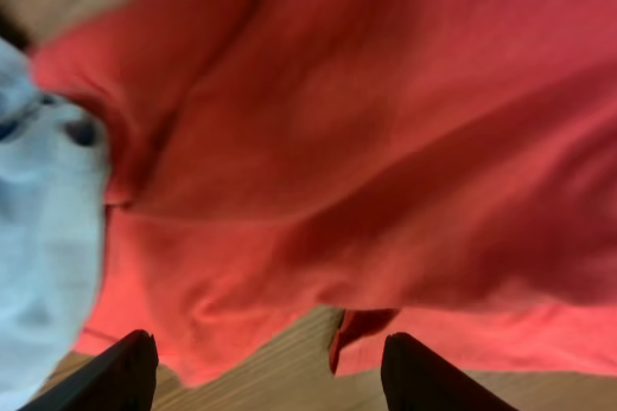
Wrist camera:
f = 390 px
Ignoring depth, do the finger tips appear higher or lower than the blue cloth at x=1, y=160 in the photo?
lower
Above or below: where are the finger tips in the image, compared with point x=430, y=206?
below
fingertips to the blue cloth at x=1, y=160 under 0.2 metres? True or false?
true
